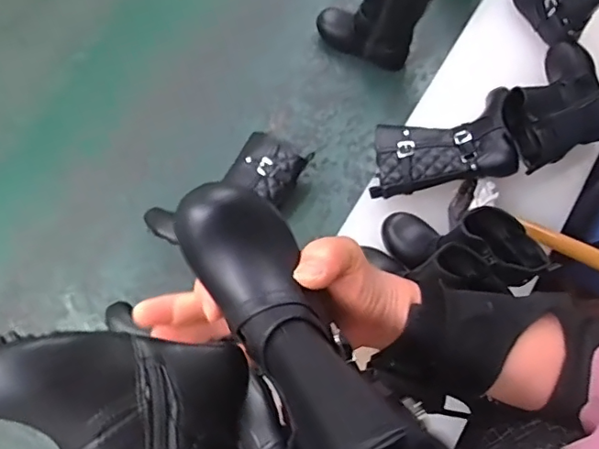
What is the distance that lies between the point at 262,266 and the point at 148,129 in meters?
0.55

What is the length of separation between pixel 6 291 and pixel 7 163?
18.3cm

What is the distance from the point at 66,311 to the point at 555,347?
0.60 meters

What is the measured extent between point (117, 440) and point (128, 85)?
663mm

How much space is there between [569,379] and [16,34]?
0.91 m

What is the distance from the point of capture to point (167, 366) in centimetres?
27.1

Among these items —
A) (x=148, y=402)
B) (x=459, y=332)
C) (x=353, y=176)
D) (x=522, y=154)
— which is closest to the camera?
(x=148, y=402)

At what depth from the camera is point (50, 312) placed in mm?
726

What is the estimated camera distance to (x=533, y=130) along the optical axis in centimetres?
58.7

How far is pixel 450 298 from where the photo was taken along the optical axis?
0.38 metres

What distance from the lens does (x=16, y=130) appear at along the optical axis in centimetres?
81.4

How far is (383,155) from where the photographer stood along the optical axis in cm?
67.5

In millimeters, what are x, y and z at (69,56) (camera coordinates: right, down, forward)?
(-339, -250, 856)

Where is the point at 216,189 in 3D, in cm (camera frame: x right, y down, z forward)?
(-4.6, -2.0, 31.5)

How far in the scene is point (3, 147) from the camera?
0.81 meters

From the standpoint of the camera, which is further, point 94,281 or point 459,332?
point 94,281

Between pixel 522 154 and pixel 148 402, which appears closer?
pixel 148 402

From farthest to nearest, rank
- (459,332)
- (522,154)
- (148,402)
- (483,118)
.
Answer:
(483,118)
(522,154)
(459,332)
(148,402)

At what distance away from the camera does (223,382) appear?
29.0cm

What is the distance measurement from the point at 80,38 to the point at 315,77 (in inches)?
14.39

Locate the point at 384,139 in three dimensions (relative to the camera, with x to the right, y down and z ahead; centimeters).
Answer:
(10.8, -10.6, 67.3)

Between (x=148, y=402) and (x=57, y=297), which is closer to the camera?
(x=148, y=402)

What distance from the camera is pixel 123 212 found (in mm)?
761
